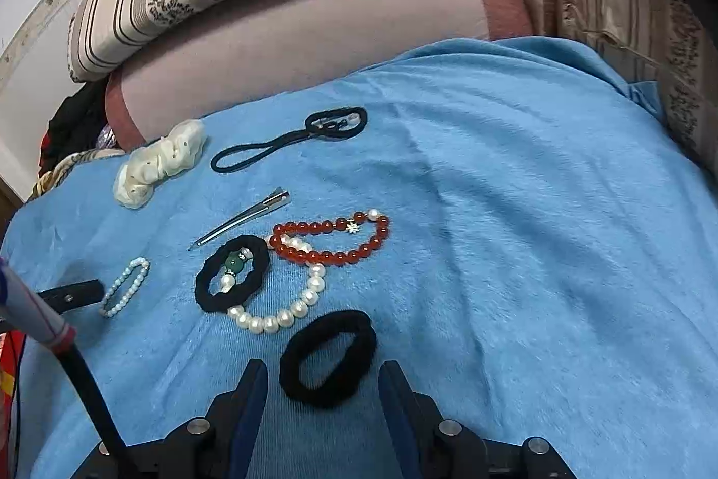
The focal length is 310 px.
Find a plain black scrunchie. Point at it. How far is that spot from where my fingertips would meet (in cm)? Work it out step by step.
Where the fingertips would meet: at (324, 371), depth ~ 12.9 cm
Plain black scrunchie: at (342, 383), depth ~ 13.9 cm
Ahead = object depth - fingertip depth = 13.9 - 12.9 = 1.0 cm
Right of the fingertips ~ 0.8 cm
Down from the fingertips ~ 0.9 cm
Total distance = sqrt(ahead**2 + right**2 + down**2) = sqrt(1.0**2 + 0.8**2 + 0.9**2) = 1.6 cm
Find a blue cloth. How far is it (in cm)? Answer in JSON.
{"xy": [546, 287], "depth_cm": 12.1}
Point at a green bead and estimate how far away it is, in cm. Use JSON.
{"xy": [233, 265], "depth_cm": 19.6}
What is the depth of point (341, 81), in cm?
33.9
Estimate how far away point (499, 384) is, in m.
0.110
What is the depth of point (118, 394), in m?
0.171
